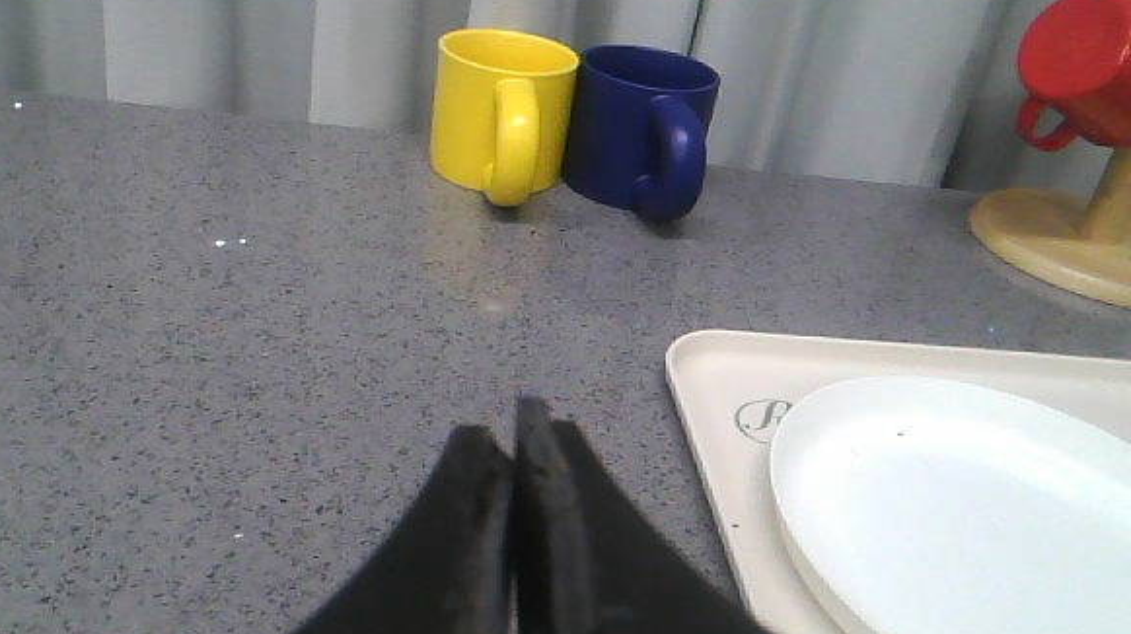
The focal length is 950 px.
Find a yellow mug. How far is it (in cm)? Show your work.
Location: (505, 80)
Edge pixels: (434, 106), (565, 128)
Span in the image = sqrt((565 - 434)^2 + (128 - 106)^2) = 133 px
Physical span: about 8.3 cm
Distance from the camera = focal length * physical span / span in the image = 950 * 8.3 / 133 = 59.3 cm
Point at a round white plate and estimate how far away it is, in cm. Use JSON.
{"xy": [956, 516], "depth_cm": 38.1}
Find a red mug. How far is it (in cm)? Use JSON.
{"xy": [1077, 45], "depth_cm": 52.5}
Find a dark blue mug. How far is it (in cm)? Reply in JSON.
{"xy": [645, 100], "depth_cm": 56.4}
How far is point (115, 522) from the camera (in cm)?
32.6
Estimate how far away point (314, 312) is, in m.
0.454
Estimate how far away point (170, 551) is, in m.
0.319
